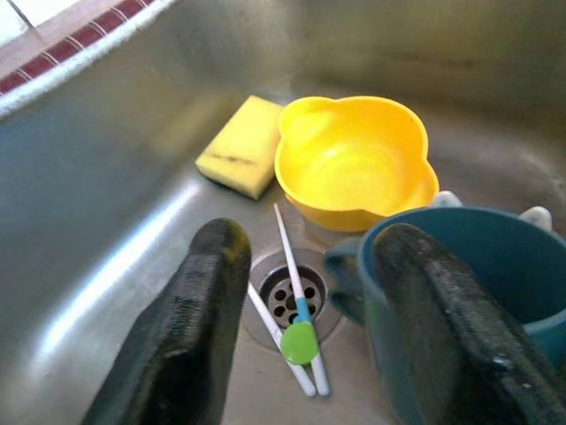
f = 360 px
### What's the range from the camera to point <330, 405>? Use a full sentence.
Point <330, 405> has a depth from the camera of 20.5 cm.

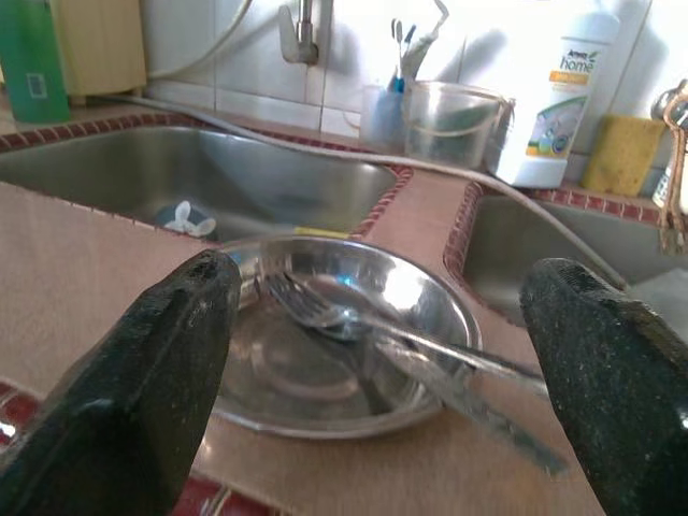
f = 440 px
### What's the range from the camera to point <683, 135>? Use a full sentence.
Point <683, 135> has a depth from the camera of 47.0 cm.

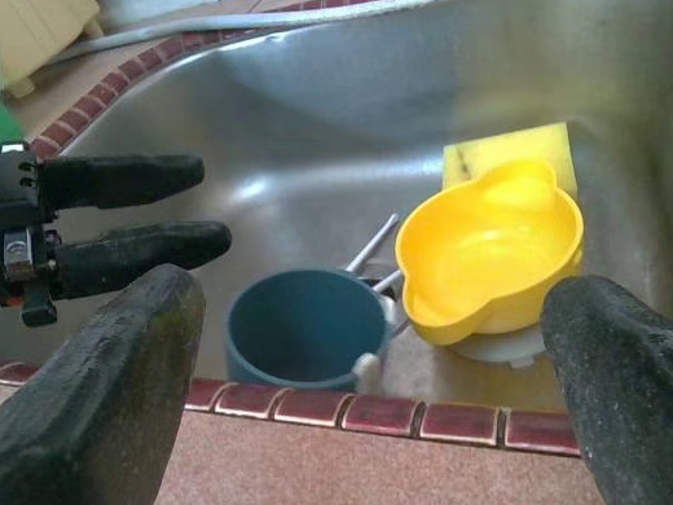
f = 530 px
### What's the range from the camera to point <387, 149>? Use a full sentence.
Point <387, 149> has a depth from the camera of 45.0 cm.

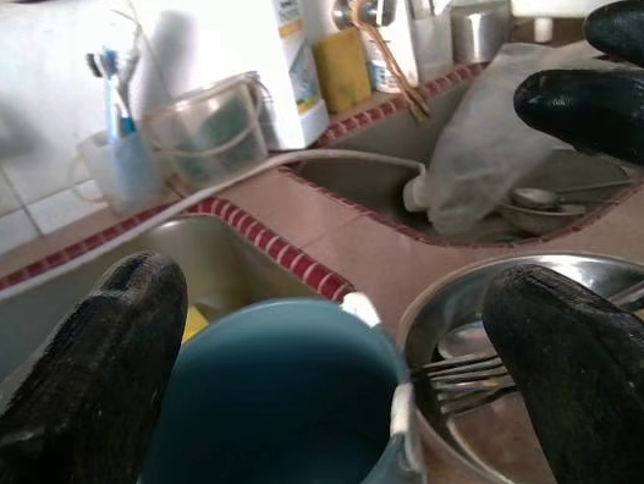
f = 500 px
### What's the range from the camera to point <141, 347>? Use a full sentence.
Point <141, 347> has a depth from the camera of 7.3 cm.

